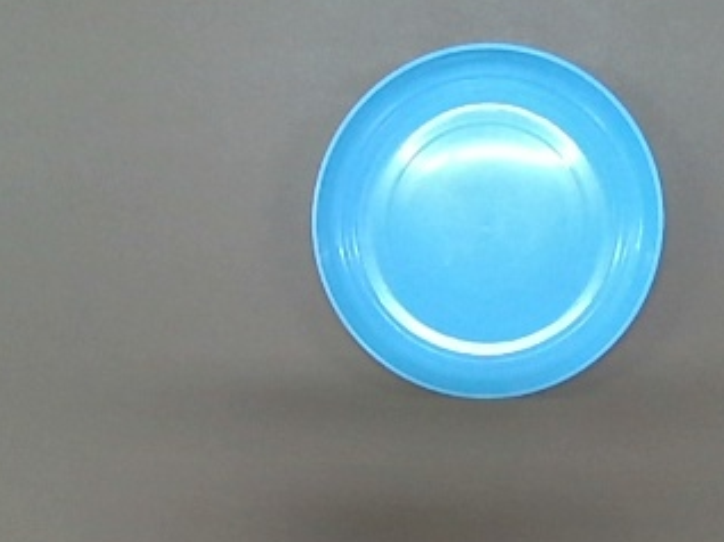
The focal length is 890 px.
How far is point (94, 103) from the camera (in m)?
0.519
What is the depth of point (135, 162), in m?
0.525
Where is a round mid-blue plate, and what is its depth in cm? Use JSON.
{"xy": [490, 210], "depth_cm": 51.2}
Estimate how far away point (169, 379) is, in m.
0.549
